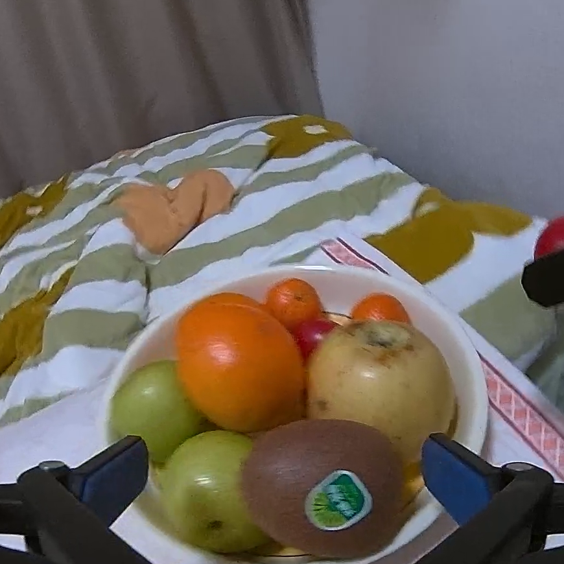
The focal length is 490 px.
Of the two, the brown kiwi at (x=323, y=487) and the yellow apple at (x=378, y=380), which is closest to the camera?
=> The brown kiwi.
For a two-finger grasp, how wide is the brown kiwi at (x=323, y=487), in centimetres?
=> ~5.8 cm.
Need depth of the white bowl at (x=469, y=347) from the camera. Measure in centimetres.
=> ~23.8 cm.
